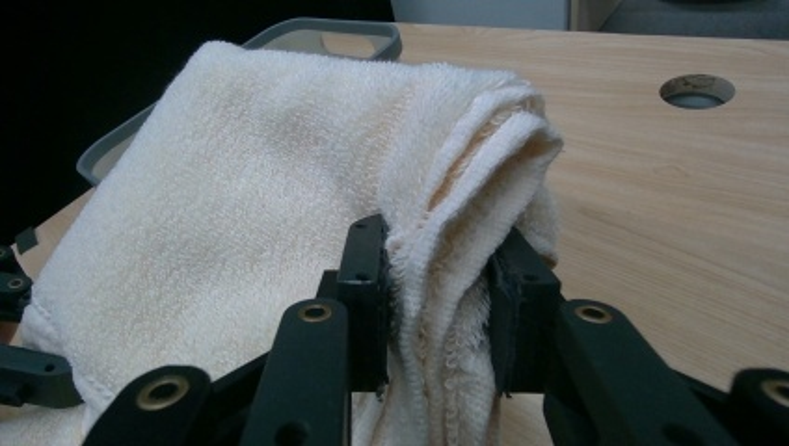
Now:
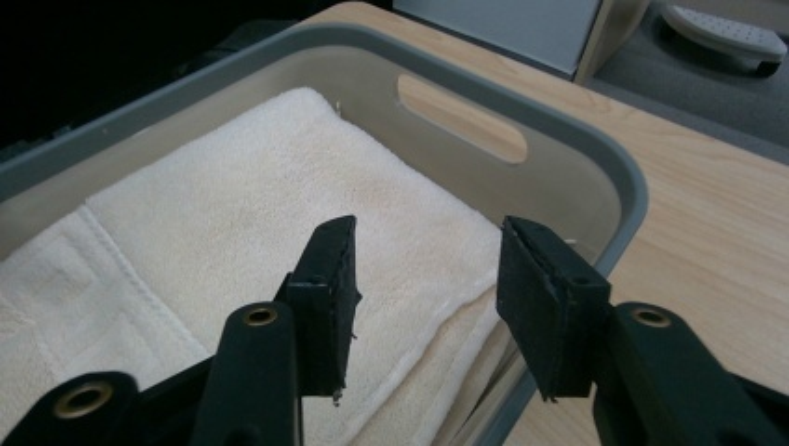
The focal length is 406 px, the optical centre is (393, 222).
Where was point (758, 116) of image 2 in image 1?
[766, 31]
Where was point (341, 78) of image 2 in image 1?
[301, 48]
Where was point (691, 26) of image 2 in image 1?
out of view
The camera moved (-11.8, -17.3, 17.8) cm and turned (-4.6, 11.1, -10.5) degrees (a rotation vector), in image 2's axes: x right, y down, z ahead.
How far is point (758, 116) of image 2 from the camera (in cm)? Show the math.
In image 1: (766, 31)
Lens distortion: small
Corrected for the turn = (766, 31) rotated by (4.6, -11.1, 10.5) degrees = (677, 79)
Parallax in x = 677 - 758 = -81 px
Pixels from centre = 677 - 393 = 284 px
Depth = (focal length × move right - pixels from centre × move ahead) / parallax = (406 × (-11.8) - 284 × 17.8) / (-81) = (-4790.8 - 5055.2) / (-81) = -9846 / (-81) = 121.6 cm
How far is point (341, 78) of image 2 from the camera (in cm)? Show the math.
In image 1: (301, 48)
Lens distortion: small
Corrected for the turn = (301, 48) rotated by (4.6, -11.1, 10.5) degrees = (249, -27)
Parallax in y = -27 - 78 = -105 px
Pixels from centre = -27 - 222 = -249 px
Depth = (focal length × move down - pixels from centre × move ahead) / parallax = (406 × (-17.3) - (-249) × 17.8) / (-105) = (-7023.8 - (-4432.2)) / (-105) = -2591.6 / (-105) = 24.7 cm
